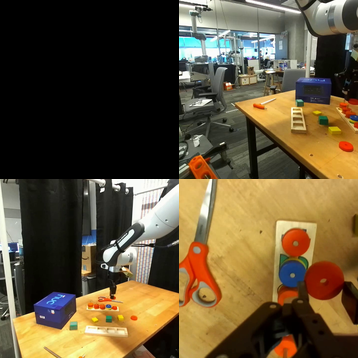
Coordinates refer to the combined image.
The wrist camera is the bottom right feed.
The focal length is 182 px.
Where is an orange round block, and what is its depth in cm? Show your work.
Position in the image: (315, 274)
Endpoints: (320, 261), (329, 299)
Span in pixels = sqrt((329 - 320)^2 + (299 - 261)^2) = 39 px
Real span ≈ 3.6 cm
Depth = focal length * real span / span in pixels = 182 * 3.6 / 39 = 16.8 cm
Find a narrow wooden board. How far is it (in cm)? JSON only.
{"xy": [281, 225], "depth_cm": 24.2}
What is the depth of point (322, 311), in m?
0.305
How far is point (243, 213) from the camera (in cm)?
24.3
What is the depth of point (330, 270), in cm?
16.1
